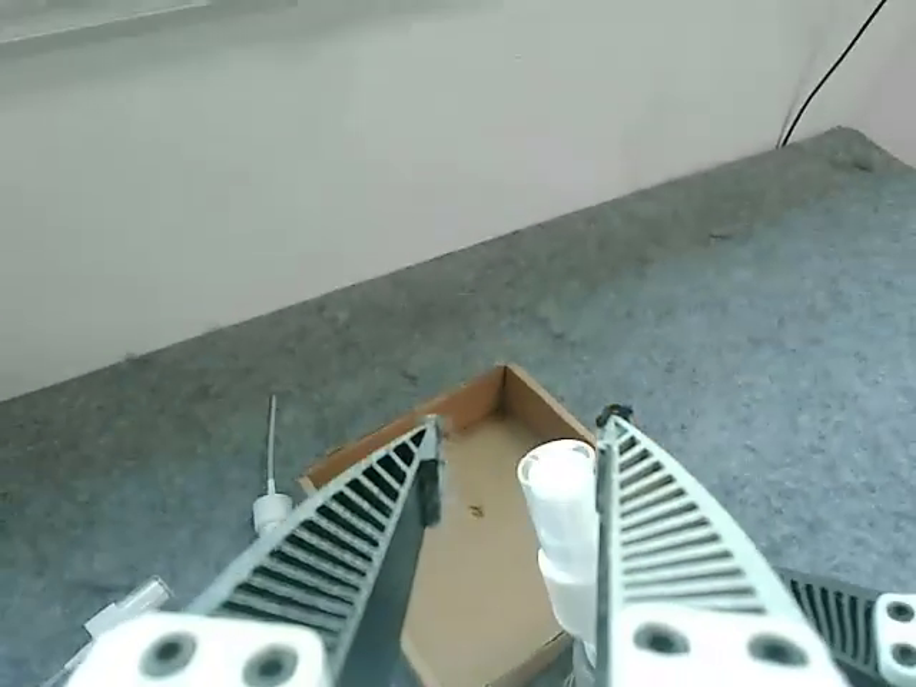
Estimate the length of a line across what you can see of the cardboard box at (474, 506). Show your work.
Real size ≈ 15.8 cm
Endpoints: (416, 409), (562, 650)
Size in pixels = √((562 - 416)² + (650 - 409)²) = 282 px
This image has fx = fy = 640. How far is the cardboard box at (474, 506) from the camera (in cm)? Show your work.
Distance from the camera = focal length · real size / size in pixels = 640 · 15.8 / 282 = 35.9 cm
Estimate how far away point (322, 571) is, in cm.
9.4
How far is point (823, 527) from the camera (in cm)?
37.9
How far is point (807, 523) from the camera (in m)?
0.38
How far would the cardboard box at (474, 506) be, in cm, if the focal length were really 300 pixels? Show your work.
Distance from the camera = focal length · real size / size in pixels = 300 · 15.8 / 282 = 16.8 cm
